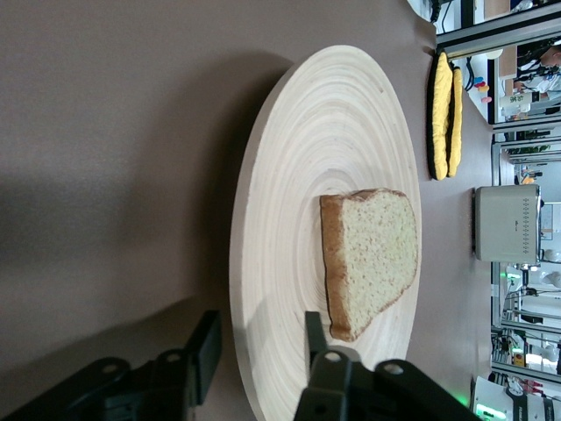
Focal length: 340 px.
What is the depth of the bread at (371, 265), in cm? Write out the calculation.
True span ≈ 11.4 cm
Endpoints: (365, 189), (376, 316)
Apparent span = √((376 - 365)² + (316 - 189)²) = 127 px
Depth = focal length · true span / apparent span = 340 · 11.4 / 127 = 30.5 cm
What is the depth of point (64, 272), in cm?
13.2
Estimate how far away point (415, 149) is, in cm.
54.8
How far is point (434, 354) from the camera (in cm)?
64.7
